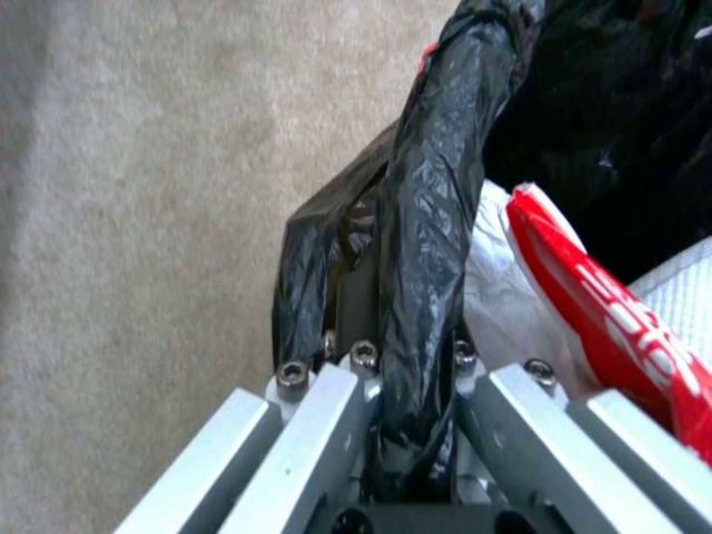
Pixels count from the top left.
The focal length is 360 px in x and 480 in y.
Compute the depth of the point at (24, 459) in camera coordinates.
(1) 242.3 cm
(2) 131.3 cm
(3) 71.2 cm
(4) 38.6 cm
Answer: 4
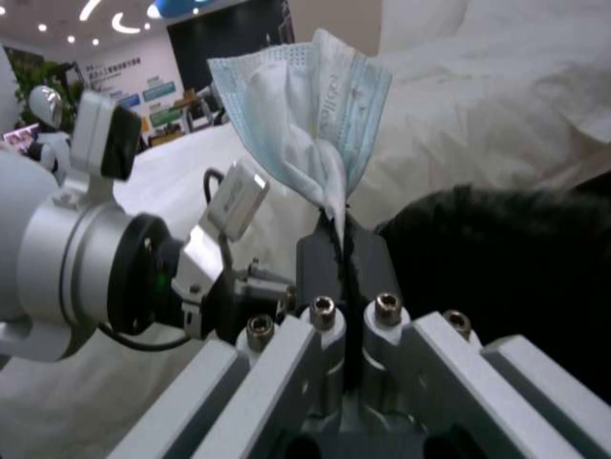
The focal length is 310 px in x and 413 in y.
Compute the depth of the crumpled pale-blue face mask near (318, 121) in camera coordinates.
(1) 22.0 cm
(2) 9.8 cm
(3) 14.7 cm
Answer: 3
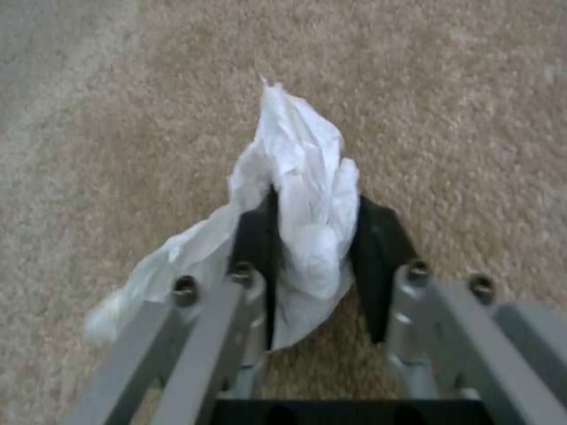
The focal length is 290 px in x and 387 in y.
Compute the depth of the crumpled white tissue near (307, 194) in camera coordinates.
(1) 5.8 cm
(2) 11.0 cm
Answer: 2
